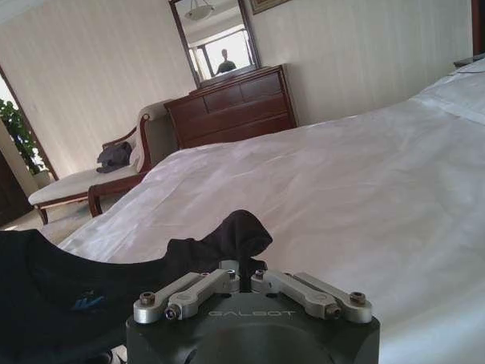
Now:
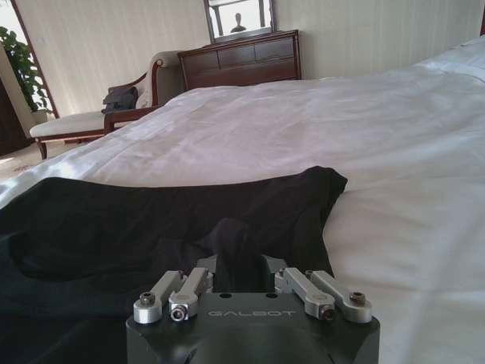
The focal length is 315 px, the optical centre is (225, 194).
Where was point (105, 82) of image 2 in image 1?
[98, 139]
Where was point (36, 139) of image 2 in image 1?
[35, 206]
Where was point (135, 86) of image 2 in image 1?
[127, 140]
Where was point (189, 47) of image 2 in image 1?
[176, 95]
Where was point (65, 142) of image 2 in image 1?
[64, 204]
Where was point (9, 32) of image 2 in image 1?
[6, 102]
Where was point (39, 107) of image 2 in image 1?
[41, 169]
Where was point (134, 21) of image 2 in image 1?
[119, 76]
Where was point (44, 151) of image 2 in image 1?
[45, 216]
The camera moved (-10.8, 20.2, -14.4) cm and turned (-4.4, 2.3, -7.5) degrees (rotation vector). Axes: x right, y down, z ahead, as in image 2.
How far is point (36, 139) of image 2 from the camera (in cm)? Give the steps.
Match in image 1: (35, 206)
Lens distortion: small
With the camera's turn undone = (35, 206) rotated by (4.4, -2.3, 7.5) degrees = (18, 155)
Parallax in x = 18 - 36 = -18 px
Pixels from centre = 18 - 225 = -207 px
Depth = (focal length · move right - pixels from centre · move ahead) / parallax = (315 · (-10.8) - (-207) · (-14.4)) / (-18) = (-3402 - 2980.8) / (-18) = -6382.8 / (-18) = 354.6 cm
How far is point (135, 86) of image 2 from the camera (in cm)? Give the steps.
Match in image 1: (127, 140)
Lens distortion: small
With the camera's turn undone = (127, 140) rotated by (4.4, -2.3, 7.5) degrees = (121, 100)
Parallax in x = 121 - 135 = -14 px
Pixels from centre = 121 - 225 = -104 px
Depth = (focal length · move right - pixels from centre · move ahead) / parallax = (315 · (-10.8) - (-104) · (-14.4)) / (-14) = (-3402 - 1497.6) / (-14) = -4899.6 / (-14) = 350.0 cm
